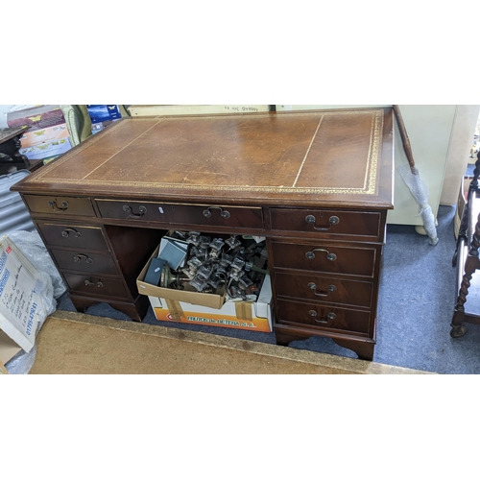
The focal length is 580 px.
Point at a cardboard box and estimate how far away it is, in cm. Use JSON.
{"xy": [221, 316], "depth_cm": 252.7}
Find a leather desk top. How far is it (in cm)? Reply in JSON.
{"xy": [234, 160], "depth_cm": 223.2}
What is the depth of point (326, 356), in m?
2.382
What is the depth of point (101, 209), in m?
2.274
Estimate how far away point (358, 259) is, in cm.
205.7
